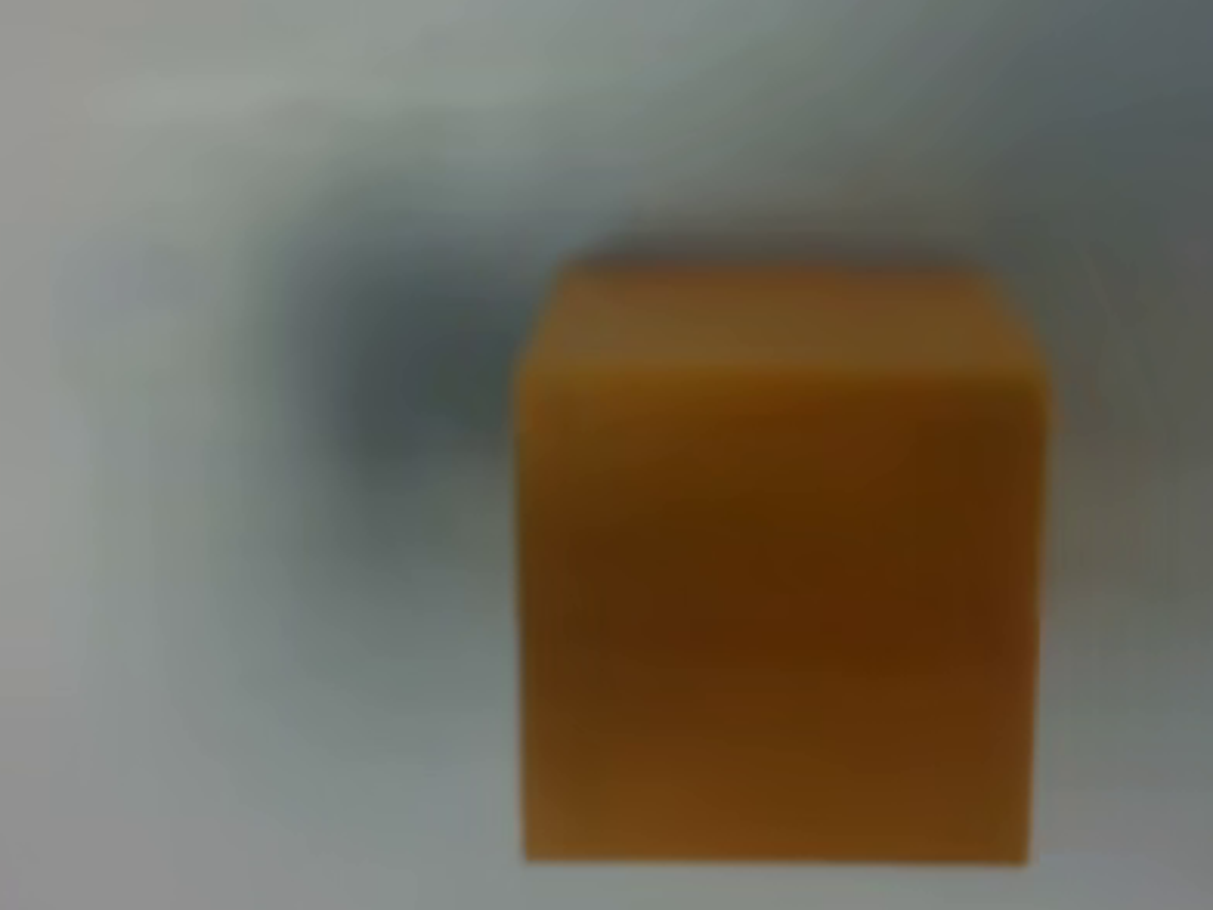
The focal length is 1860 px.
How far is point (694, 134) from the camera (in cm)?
16.7
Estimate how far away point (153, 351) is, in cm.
17.4
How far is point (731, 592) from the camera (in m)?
0.137
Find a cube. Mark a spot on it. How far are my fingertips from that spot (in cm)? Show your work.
Where the fingertips would meet: at (709, 862), depth ≈ 12.0 cm
Cube: at (778, 555), depth ≈ 13.7 cm
Ahead = object depth - fingertip depth = 13.7 - 12.0 = 1.7 cm
Right of the fingertips ≈ 0.6 cm
Down from the fingertips ≈ -1.8 cm
Straight-line distance = sqrt(ahead^2 + right^2 + down^2) = sqrt(1.7^2 + 0.6^2 + (-1.8)^2) = 2.5 cm
